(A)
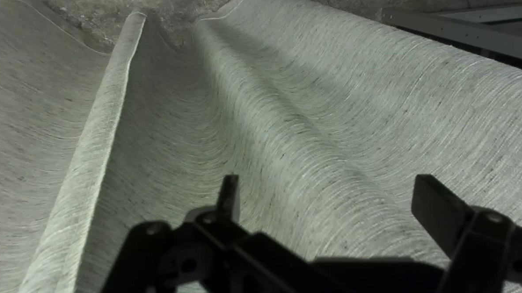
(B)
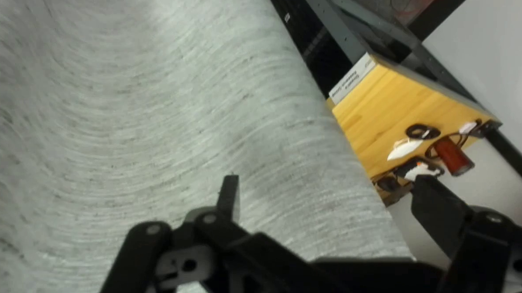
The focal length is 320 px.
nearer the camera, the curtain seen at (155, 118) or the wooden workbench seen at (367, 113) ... The curtain
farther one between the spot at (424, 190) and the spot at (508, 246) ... The spot at (424, 190)
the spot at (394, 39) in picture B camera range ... 1.606m
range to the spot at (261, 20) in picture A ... 0.827m
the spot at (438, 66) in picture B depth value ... 1.662m
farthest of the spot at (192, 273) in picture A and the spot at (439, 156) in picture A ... The spot at (439, 156) in picture A
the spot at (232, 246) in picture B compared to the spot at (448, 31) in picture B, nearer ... The spot at (232, 246) in picture B
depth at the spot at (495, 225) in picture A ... 0.110m
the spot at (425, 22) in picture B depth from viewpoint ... 1.740m
